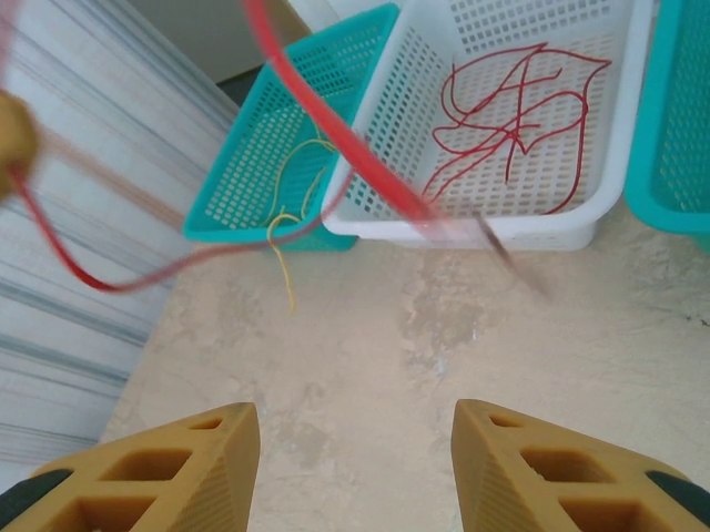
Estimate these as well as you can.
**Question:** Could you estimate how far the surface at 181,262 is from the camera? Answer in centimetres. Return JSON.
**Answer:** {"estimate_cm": 84.4}

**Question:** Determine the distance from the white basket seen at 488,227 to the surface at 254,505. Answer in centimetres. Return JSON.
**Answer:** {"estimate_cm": 36.9}

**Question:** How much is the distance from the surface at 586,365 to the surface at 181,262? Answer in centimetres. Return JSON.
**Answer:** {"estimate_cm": 72.7}

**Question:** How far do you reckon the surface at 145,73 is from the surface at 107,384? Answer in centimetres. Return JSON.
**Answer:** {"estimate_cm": 55.3}

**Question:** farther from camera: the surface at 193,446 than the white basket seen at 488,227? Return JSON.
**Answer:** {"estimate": false}

